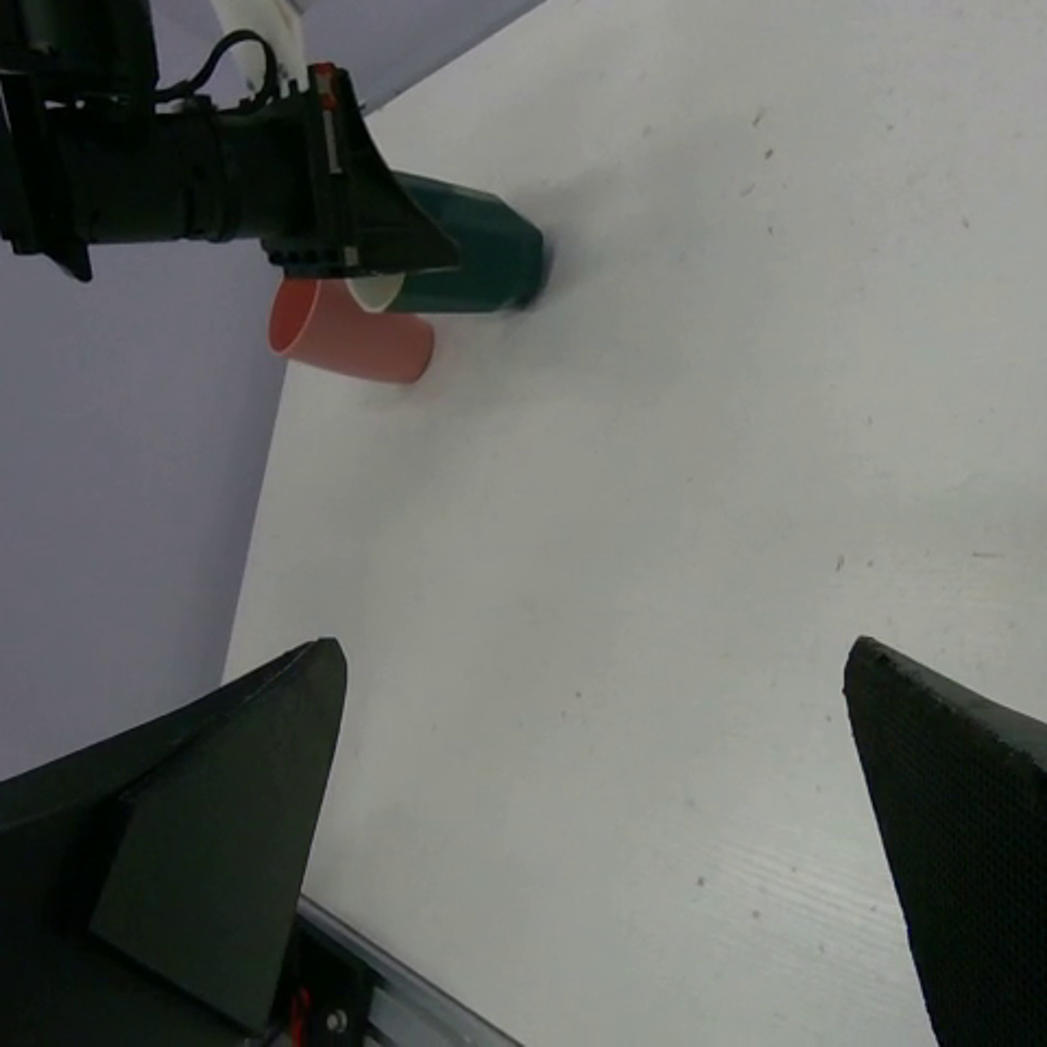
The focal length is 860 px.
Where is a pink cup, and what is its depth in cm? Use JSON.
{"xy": [321, 328], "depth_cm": 59.2}
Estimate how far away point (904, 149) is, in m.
0.40
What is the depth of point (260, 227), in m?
0.42
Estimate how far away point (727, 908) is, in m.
0.39
